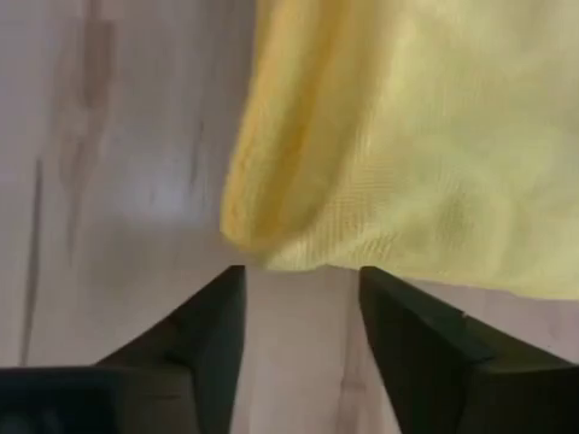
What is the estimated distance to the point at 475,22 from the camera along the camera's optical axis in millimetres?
143

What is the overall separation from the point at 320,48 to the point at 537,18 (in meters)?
0.084

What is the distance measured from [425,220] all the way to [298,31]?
7.9 centimetres

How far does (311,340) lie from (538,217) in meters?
0.097

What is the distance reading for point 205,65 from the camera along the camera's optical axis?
0.473 feet

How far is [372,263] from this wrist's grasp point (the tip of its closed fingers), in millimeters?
37

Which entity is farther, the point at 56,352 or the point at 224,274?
the point at 56,352

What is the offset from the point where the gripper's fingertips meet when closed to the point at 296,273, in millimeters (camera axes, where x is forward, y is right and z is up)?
(42, -4, -3)

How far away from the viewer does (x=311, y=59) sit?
0.447ft

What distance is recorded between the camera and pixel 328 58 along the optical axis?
13.6cm

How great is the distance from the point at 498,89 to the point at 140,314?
0.516ft

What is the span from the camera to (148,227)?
0.475 ft

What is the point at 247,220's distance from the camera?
0.449 feet

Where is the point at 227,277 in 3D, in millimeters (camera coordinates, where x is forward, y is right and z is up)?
(93, -15, -15)

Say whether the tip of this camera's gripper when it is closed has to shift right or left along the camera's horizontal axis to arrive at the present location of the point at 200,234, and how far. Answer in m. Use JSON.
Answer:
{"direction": "left", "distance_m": 0.040}

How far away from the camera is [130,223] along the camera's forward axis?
14.4 centimetres

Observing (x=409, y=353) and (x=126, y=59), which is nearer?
(x=409, y=353)

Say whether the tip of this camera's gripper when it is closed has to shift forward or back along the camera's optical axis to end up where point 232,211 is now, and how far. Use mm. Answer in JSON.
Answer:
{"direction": "forward", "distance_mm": 28}

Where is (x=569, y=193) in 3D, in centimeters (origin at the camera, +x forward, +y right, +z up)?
(15.1, 10.6, 0.9)

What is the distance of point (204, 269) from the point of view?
5.83 inches

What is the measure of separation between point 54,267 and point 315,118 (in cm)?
11.0

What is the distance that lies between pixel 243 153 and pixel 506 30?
0.107 metres

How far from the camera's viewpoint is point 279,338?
0.152 m

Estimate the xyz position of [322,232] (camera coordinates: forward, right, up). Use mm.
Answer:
(130, 11, -5)

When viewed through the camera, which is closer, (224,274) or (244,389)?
(224,274)
